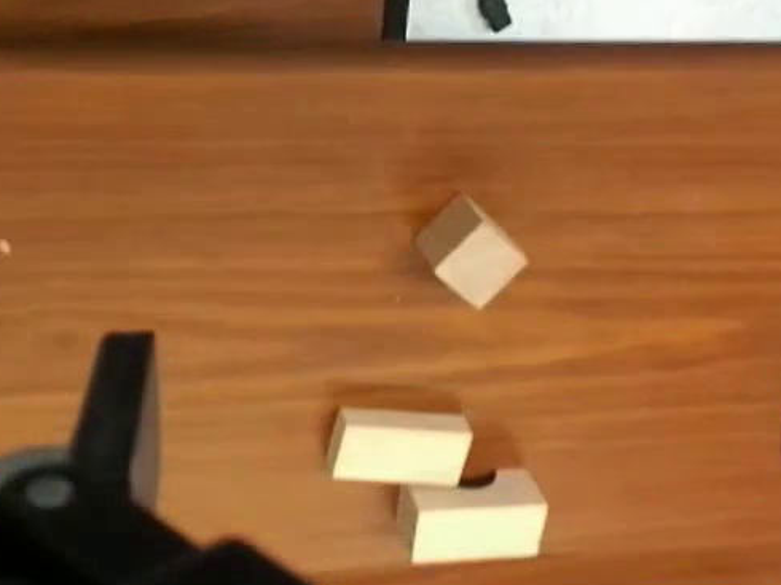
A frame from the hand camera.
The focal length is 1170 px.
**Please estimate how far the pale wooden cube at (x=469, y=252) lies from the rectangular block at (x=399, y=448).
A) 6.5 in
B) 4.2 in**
B) 4.2 in

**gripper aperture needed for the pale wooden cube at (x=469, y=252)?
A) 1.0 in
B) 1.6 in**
B) 1.6 in

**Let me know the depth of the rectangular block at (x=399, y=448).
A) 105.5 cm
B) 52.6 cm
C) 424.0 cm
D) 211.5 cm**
B) 52.6 cm

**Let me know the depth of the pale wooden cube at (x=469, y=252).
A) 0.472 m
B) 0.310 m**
A) 0.472 m

